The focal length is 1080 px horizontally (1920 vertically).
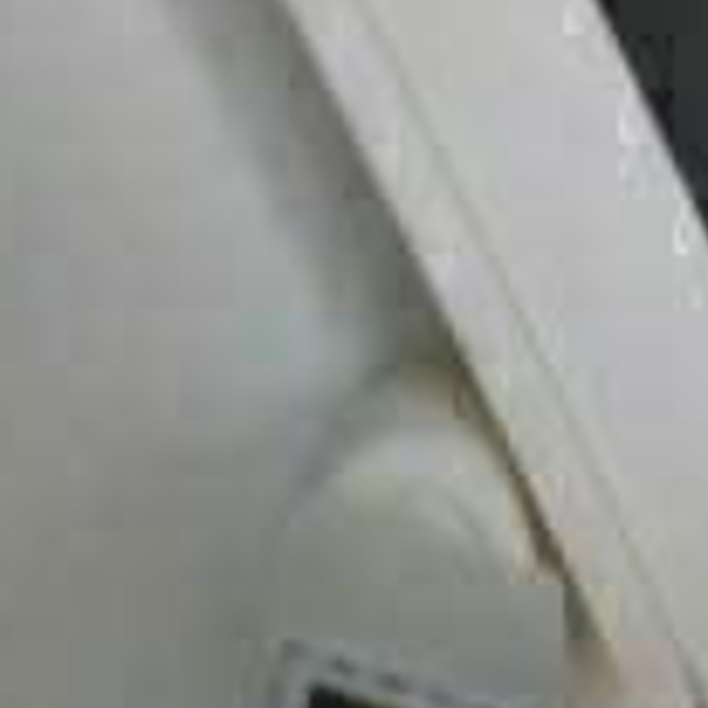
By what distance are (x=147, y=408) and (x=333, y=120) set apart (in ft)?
0.121

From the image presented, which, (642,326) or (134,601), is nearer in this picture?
(642,326)

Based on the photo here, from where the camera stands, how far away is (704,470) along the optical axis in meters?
0.129

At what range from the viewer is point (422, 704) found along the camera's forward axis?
9.9 cm

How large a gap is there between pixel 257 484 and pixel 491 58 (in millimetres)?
56

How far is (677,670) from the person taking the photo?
0.131 meters

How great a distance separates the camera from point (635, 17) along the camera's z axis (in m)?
0.153

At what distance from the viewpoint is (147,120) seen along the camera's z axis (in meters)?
0.160

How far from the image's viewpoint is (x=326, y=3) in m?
0.129

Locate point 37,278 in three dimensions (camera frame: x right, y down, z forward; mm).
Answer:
(-46, -6, 163)

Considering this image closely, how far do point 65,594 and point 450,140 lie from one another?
0.248 ft

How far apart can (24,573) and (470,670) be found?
8.8cm

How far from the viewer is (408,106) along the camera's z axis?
12.9cm

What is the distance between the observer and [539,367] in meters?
0.130

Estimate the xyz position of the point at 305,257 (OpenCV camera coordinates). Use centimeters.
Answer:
(-0.7, -0.8, 15.9)

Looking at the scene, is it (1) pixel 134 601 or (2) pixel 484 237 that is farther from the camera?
(1) pixel 134 601

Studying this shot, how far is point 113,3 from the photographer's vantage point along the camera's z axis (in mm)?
159

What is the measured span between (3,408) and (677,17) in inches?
4.08

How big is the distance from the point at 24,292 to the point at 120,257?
0.015 m

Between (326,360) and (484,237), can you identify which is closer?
(484,237)

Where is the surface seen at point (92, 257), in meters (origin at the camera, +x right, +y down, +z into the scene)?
(-0.038, -0.008, 0.162)
